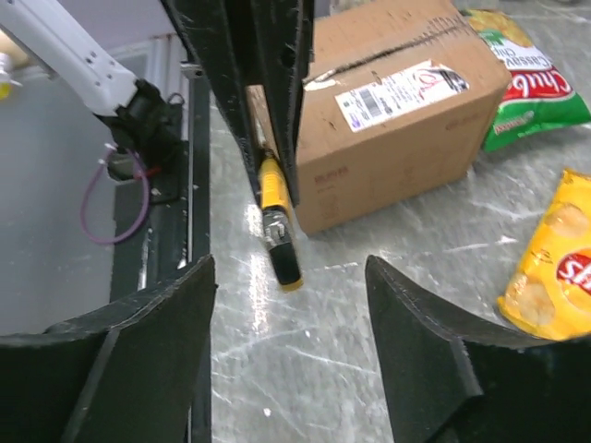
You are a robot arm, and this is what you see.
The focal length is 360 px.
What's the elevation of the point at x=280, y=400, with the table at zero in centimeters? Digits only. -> 0.0
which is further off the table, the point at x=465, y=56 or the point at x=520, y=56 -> point at x=465, y=56
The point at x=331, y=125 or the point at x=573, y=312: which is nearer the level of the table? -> point at x=573, y=312
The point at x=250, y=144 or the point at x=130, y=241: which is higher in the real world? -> point at x=250, y=144
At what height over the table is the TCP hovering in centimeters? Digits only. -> 35.2
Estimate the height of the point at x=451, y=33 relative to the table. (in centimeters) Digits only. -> 19.0
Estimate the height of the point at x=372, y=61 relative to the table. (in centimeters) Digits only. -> 18.9
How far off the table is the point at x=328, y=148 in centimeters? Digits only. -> 18.7
